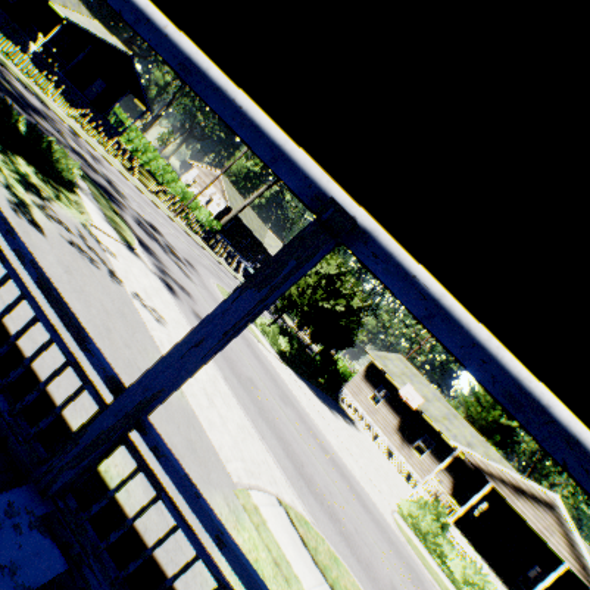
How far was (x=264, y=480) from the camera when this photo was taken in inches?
439

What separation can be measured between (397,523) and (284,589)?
47.0 ft

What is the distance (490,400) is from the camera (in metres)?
45.7

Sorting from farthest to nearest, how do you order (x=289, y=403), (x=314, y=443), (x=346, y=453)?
1. (x=346, y=453)
2. (x=289, y=403)
3. (x=314, y=443)

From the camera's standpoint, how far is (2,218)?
14.0 ft

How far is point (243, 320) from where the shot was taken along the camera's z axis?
367 centimetres

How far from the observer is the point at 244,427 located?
13.0 meters

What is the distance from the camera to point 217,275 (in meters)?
34.0

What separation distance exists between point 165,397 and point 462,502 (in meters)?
35.2

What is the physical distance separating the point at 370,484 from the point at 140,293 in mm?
14653

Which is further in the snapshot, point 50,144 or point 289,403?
point 289,403

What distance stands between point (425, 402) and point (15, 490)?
37.4 m

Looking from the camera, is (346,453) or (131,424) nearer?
(131,424)

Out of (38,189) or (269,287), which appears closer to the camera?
(269,287)

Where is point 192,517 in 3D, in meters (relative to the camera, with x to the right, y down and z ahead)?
(-1.64, 3.47, 7.47)

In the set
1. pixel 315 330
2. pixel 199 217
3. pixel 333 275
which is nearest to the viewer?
pixel 333 275

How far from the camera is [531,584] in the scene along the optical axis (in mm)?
38797

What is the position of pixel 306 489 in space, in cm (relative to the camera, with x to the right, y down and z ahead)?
(29, 550, 1366)

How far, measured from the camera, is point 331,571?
10.4 m

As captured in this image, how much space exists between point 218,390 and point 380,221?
10.6m

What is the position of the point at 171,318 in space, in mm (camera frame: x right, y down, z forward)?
(-3925, 714, 14685)

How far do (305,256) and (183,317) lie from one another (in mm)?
13315

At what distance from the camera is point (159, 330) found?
42.6 feet
